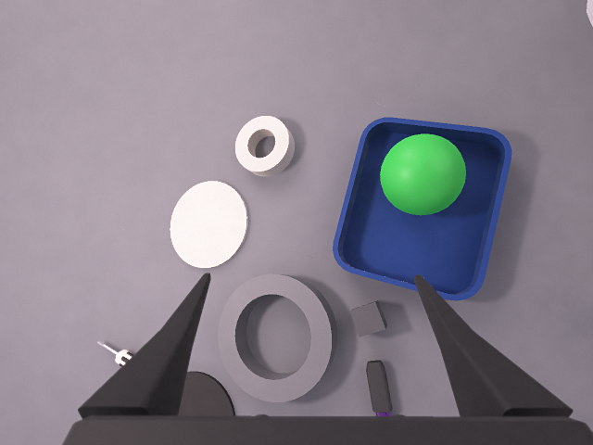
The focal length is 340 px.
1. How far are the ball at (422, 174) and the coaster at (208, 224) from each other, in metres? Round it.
0.23 m or so.
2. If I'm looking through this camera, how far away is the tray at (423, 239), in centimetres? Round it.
Maybe 31 cm.
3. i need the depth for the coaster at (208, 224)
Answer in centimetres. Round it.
Around 38 cm.
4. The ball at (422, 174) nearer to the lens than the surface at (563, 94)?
Yes
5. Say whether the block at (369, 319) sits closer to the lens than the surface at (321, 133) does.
Yes
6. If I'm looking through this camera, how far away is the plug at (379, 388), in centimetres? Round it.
Roughly 29 cm from the viewpoint.
